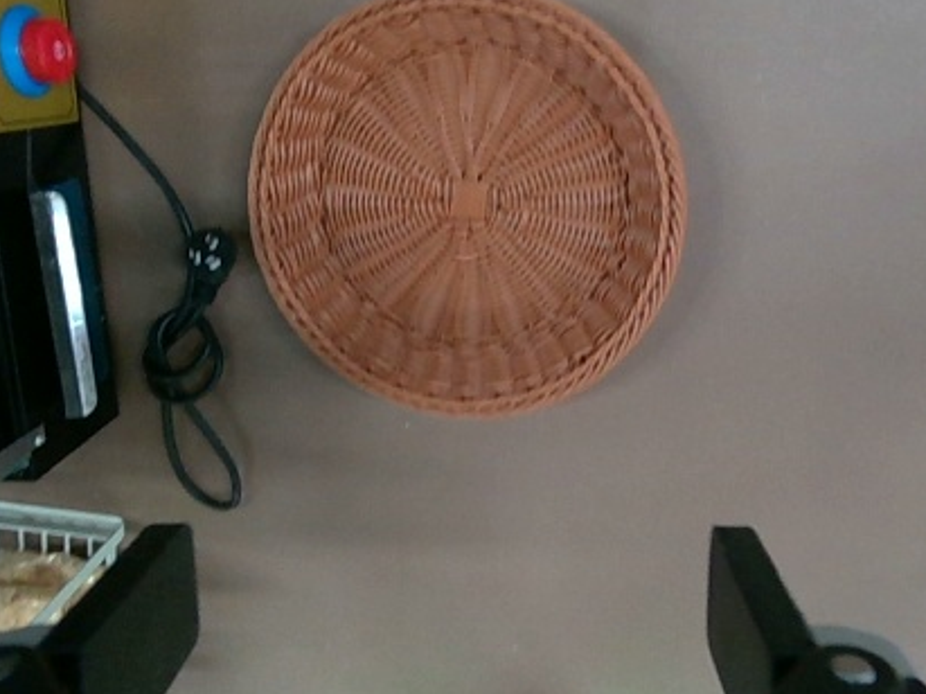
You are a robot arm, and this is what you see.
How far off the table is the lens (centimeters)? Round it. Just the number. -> 62
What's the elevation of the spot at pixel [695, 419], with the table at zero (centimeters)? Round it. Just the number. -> 0
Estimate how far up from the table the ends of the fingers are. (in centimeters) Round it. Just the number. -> 48
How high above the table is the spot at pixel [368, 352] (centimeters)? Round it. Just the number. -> 4
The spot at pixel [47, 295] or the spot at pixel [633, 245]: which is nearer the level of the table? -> spot at pixel [633, 245]
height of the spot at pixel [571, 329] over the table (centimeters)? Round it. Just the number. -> 3
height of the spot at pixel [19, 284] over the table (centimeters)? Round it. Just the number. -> 11
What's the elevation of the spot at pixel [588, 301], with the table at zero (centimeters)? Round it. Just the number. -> 2
